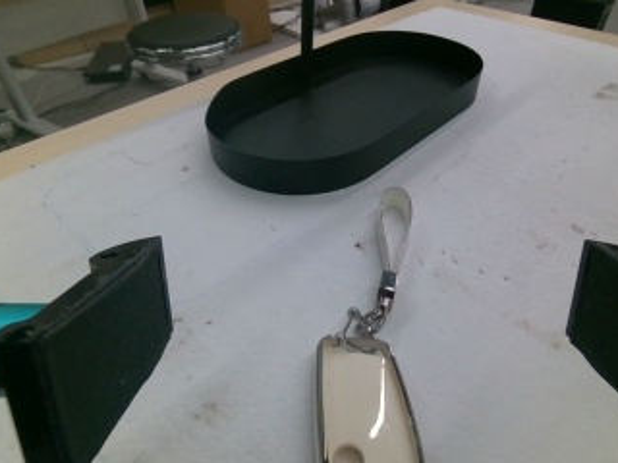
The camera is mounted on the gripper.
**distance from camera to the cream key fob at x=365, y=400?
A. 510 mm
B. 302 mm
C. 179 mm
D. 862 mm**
C

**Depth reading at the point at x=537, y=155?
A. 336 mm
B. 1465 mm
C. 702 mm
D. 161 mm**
A

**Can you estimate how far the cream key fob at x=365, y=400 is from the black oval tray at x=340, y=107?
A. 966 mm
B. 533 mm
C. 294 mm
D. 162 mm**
C

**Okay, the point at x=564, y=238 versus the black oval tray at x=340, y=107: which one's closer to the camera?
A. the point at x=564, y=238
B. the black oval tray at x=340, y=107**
A

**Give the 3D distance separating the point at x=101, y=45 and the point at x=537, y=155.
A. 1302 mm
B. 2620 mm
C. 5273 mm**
B

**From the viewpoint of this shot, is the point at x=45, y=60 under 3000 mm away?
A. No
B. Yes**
B

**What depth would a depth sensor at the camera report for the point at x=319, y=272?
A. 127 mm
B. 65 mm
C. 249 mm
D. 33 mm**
C

